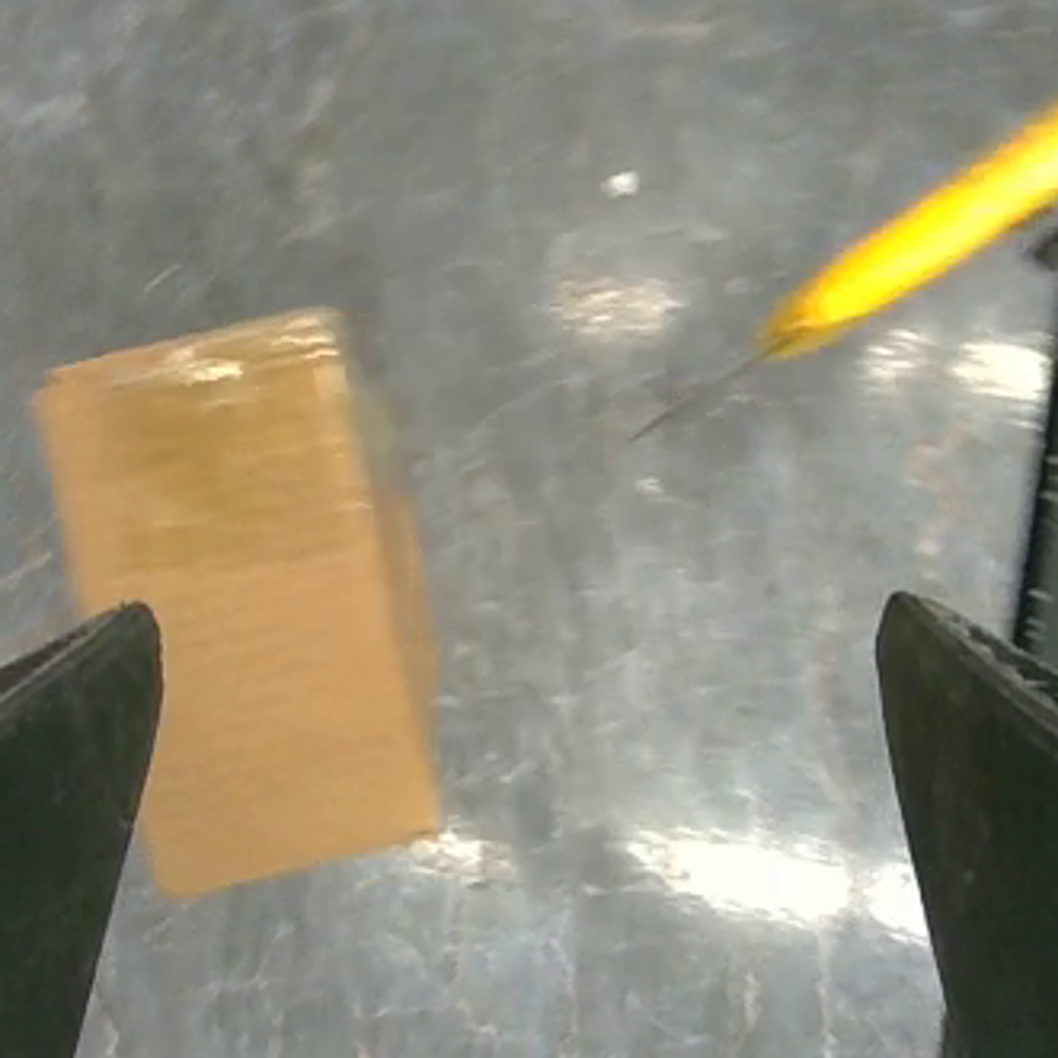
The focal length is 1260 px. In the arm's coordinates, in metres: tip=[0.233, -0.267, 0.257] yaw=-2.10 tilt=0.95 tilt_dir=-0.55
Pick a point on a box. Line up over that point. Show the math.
Box: at (225, 461)
Where the gripper would land: (507, 589)
Error right in the picture ≈ -0.049 m
Error up in the picture ≈ 0.026 m
Picture right, in the arm's axes = (cos(yaw), sin(yaw)) = (cos(-2.10), sin(-2.10)) = (-0.505, -0.863)
Picture up, in the arm's axes = (-sin(yaw), cos(yaw)) = (0.863, -0.505)
Move = error right × picture right + error up × picture up = -0.049 × (-0.505, -0.863) + 0.026 × (0.863, -0.505) = (0.047, 0.029) m
Target = tip + move = (0.233, -0.267) + (0.047, 0.029) = (0.280, -0.238) m
Length of the move = √(0.047² + 0.029²) = 0.055 m
Lined up to begin with (within 0.02 m)? 0.055 ≥ 0.02, so no
